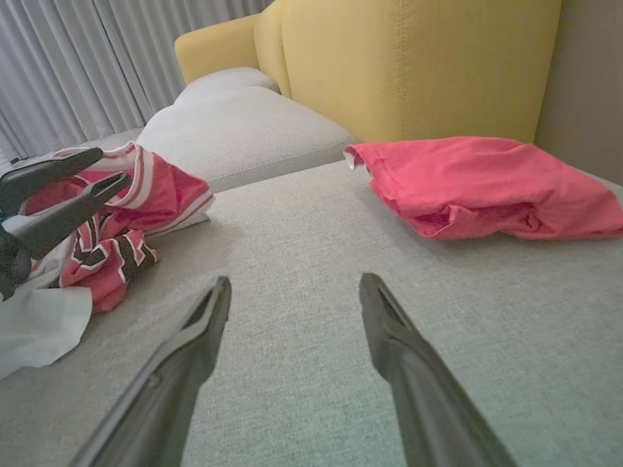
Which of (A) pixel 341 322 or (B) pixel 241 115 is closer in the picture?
(A) pixel 341 322

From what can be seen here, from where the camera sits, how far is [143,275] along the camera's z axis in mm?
264

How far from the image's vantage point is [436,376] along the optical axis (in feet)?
0.224

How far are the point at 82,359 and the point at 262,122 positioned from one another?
0.653m

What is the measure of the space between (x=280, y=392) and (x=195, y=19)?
365.5 centimetres

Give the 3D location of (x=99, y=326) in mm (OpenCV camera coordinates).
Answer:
(-156, 68, 220)

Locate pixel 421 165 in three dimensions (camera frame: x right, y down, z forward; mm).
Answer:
(89, -54, 270)

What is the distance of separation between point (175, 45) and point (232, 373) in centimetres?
294.0

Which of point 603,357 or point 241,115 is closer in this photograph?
point 603,357

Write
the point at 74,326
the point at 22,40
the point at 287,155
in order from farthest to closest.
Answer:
the point at 22,40
the point at 287,155
the point at 74,326

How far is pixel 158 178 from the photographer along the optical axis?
26.3 cm

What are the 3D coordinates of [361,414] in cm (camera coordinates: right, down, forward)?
(2.5, 8.9, 15.2)

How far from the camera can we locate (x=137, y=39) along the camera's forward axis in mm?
2955

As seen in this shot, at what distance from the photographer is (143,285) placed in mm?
252

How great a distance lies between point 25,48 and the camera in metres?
2.756

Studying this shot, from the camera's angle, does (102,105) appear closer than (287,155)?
No

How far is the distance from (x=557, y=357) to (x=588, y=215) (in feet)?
0.376

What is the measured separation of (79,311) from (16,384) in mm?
60

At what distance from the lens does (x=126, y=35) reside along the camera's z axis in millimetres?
2916

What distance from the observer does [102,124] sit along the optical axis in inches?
125.25

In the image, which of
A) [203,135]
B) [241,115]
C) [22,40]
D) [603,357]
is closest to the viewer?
[603,357]

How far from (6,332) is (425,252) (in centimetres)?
28.6

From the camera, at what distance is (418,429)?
2.51 inches
